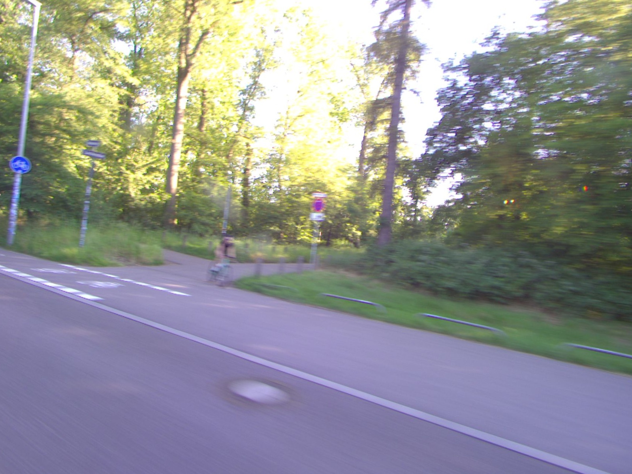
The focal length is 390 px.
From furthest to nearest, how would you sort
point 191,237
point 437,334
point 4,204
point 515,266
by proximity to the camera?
point 191,237 > point 4,204 > point 515,266 > point 437,334

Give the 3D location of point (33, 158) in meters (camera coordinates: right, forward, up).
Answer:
(-11.76, 16.12, 3.16)

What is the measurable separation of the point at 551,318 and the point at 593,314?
1.28m

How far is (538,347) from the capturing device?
27.2 feet

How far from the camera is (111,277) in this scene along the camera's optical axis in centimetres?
1088

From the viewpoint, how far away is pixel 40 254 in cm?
1292

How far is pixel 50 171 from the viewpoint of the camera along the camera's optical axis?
17473mm

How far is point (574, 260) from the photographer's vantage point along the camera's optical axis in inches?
494

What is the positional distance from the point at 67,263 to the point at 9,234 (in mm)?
5321

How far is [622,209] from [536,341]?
5742 millimetres

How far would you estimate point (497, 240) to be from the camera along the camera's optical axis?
610 inches

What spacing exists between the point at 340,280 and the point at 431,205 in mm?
7769

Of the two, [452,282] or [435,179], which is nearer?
[452,282]

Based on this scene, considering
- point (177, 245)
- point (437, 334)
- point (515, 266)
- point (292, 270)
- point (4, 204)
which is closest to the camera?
point (437, 334)

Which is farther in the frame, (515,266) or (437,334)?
(515,266)

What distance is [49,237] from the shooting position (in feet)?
45.3

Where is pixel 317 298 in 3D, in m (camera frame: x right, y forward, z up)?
(0.05, 10.87, -1.66)

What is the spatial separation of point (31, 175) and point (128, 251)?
18.6ft

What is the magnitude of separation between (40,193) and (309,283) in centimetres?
1092

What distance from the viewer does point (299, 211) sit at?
30691 millimetres

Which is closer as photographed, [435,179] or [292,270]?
[292,270]

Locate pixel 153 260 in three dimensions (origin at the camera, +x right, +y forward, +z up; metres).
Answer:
(-6.20, 14.74, -0.86)

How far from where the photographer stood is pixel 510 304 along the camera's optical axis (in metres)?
12.7
